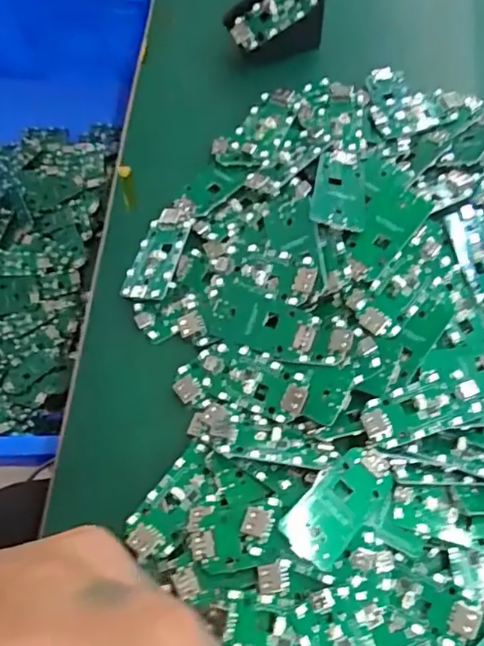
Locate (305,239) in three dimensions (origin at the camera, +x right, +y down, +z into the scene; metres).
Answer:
(0.038, -0.047, 0.324)

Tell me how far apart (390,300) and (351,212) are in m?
0.057

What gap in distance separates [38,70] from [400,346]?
834 millimetres

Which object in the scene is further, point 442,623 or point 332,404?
point 332,404

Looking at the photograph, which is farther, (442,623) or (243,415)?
(243,415)

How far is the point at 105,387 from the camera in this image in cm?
34.2

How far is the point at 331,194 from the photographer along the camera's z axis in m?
0.334

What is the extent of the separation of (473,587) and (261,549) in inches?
4.18

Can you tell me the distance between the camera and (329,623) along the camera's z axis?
0.242m

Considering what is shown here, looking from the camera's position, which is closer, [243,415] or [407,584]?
[407,584]

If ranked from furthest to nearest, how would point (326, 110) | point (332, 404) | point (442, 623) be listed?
point (326, 110) > point (332, 404) > point (442, 623)

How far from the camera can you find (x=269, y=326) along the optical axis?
320 mm

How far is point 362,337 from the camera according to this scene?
30.7 cm

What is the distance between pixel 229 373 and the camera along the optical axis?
321mm

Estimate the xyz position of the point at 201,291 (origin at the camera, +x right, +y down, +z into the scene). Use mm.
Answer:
(-22, -17, 348)

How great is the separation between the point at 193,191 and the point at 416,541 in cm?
25.6

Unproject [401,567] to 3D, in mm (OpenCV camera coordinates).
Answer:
(81, 125, 263)

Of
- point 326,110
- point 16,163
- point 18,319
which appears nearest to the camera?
point 326,110

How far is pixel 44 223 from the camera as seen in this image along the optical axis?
0.801 metres

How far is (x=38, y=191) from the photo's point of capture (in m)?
0.821

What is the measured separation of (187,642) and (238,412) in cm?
17.8

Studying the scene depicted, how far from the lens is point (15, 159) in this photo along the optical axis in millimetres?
864

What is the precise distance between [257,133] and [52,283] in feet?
1.501
